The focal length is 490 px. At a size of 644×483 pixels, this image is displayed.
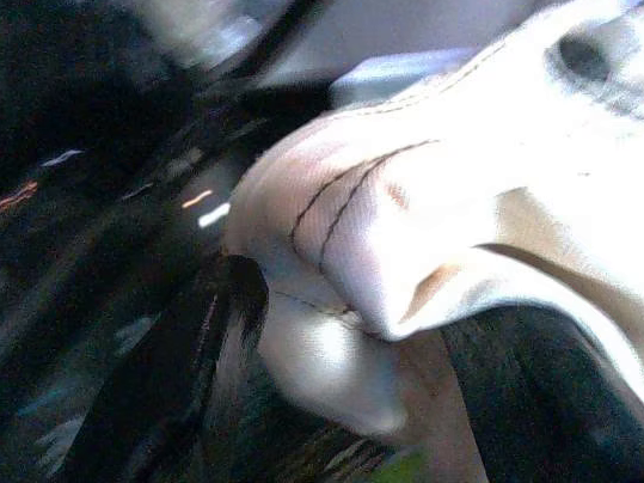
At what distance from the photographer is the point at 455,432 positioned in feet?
0.287

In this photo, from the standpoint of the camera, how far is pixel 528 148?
8.6 cm

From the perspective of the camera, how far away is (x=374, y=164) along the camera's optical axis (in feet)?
0.247

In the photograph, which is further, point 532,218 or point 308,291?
point 308,291

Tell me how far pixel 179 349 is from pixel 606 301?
68 millimetres

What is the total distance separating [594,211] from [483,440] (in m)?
0.041

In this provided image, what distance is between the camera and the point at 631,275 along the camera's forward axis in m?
0.079

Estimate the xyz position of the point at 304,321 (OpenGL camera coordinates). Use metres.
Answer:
(-0.004, -0.018, -0.111)

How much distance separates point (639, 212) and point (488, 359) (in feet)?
0.126

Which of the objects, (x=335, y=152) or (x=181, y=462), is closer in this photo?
(x=181, y=462)

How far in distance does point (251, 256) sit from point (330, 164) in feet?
0.096

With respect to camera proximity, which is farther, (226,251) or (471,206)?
(226,251)

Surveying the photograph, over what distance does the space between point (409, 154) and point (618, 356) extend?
0.044 m

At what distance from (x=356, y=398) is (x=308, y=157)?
0.191 ft

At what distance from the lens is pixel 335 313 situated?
0.105 m

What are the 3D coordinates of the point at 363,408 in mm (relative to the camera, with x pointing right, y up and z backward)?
(9, -38, -111)

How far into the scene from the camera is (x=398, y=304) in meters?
0.071

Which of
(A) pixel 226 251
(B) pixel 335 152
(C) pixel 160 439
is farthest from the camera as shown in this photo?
(A) pixel 226 251

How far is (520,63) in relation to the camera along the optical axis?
9.8 centimetres

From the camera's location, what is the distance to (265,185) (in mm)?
90

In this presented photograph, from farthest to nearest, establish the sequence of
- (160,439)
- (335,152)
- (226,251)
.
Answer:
(226,251) > (335,152) > (160,439)

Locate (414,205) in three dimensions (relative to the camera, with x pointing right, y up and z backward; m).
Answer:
(0.014, 0.005, -0.072)

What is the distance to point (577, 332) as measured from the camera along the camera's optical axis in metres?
0.068
